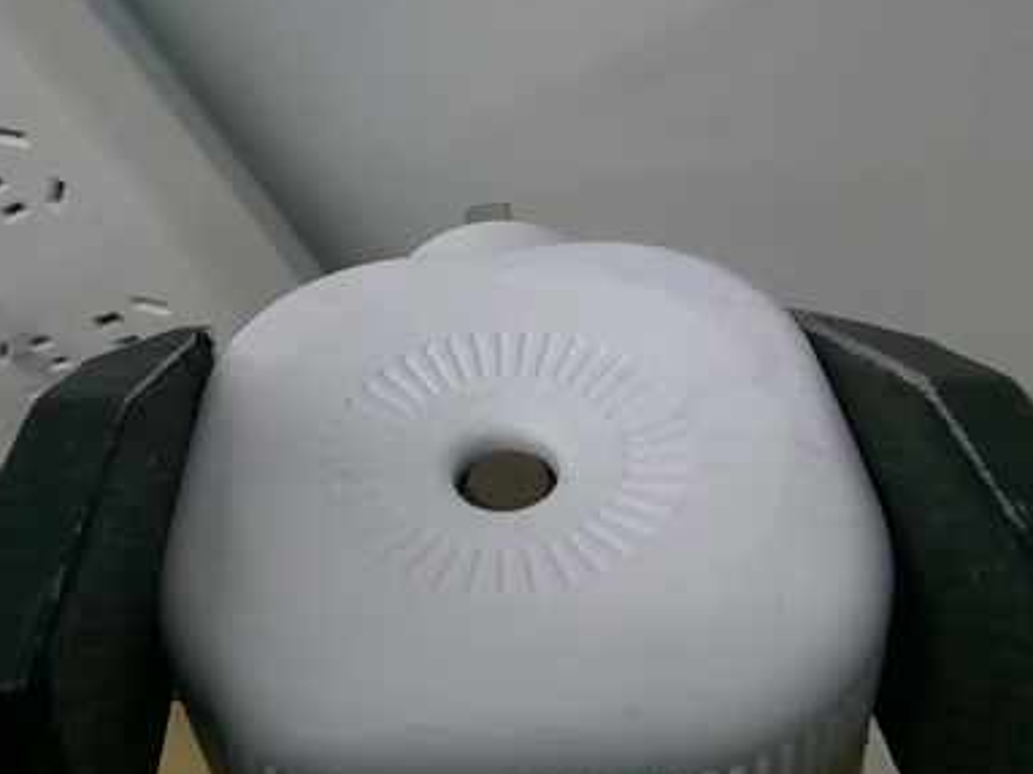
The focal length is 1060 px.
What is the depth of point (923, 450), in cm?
7.4
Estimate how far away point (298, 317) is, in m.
0.10
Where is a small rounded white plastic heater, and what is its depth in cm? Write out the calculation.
Pixel: (528, 564)
Edges: (169, 558), (888, 558)
Span in pixels = 888 - 169 = 719 px
Real span: about 5.1 cm
Depth = focal length * real span / span in pixels = 1060 * 5.1 / 719 = 7.5 cm
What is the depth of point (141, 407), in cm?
7.9
